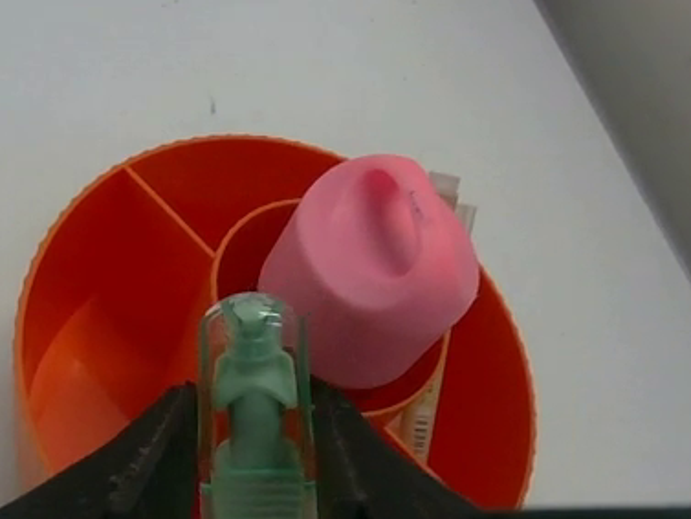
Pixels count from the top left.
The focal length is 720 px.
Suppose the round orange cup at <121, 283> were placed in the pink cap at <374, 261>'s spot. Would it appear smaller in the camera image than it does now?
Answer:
No.
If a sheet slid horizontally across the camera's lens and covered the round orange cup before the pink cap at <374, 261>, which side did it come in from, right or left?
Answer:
Left.
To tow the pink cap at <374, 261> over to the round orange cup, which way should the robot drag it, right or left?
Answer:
Left.
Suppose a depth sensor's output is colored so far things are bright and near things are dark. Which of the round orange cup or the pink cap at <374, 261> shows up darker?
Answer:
The pink cap.
